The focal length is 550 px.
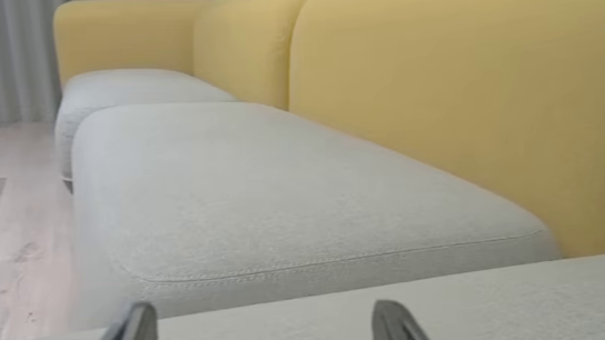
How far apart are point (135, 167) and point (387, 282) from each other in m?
0.44

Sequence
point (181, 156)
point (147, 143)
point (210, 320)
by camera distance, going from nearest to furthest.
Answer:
point (210, 320), point (181, 156), point (147, 143)

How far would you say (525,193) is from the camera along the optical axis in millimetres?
795

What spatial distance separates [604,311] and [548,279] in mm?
65

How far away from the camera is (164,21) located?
2.72 m

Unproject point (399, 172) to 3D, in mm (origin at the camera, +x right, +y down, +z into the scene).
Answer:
(138, 6, 805)

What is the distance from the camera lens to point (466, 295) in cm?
38.8

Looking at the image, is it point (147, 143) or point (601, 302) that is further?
point (147, 143)

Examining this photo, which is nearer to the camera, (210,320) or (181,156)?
(210,320)

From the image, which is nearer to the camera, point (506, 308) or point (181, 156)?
point (506, 308)

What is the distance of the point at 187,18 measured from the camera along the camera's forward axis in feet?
8.94

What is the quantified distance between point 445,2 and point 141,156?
569mm

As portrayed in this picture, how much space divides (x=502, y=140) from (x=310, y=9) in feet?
2.72

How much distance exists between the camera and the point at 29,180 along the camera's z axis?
2.03m

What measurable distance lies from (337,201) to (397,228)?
8.1 centimetres

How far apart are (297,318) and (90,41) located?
2.69 meters

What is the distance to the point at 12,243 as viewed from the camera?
1.41 m

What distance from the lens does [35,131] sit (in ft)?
9.72

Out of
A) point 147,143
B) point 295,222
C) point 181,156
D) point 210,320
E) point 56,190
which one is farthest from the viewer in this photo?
point 56,190

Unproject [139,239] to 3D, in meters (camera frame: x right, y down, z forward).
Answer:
(-0.174, 0.072, 0.566)

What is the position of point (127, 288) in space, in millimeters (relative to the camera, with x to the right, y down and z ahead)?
(-170, 113, 508)

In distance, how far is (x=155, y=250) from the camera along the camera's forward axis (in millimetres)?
539

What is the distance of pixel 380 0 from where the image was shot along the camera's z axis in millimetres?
1199
